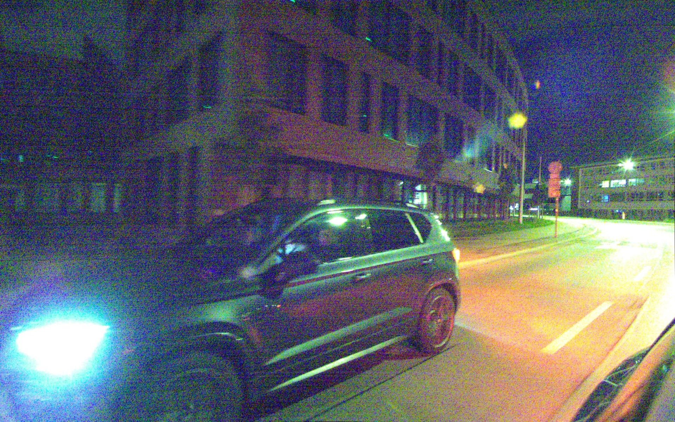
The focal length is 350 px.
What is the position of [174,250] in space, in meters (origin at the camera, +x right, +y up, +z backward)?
(-1.45, -0.38, -3.18)

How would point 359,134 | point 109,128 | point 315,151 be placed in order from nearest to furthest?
point 315,151
point 359,134
point 109,128

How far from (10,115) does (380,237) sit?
5711 cm

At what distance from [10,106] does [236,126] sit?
49567mm

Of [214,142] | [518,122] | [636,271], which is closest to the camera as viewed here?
[636,271]

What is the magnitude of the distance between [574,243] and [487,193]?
71.9 feet

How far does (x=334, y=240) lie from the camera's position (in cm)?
341

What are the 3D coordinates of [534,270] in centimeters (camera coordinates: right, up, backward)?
(502, -151, -869)

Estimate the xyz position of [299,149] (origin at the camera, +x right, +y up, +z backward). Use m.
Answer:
(-1.49, 2.41, -15.35)

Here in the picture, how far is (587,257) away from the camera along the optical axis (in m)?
11.2

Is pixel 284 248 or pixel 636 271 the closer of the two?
pixel 284 248

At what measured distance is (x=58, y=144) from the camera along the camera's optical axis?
43.9 m

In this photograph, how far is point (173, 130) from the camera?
1741 cm

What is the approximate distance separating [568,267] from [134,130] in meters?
25.7

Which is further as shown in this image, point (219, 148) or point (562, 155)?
point (562, 155)

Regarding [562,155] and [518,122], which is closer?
[562,155]

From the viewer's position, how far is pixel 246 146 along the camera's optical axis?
10.5 meters

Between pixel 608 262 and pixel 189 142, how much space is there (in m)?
16.1

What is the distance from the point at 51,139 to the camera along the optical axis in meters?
43.3

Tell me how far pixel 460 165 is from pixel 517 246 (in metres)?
13.6

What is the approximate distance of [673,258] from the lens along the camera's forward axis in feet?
37.1

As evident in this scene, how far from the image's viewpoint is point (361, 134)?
17156 millimetres

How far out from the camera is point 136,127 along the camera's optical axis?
24141 mm
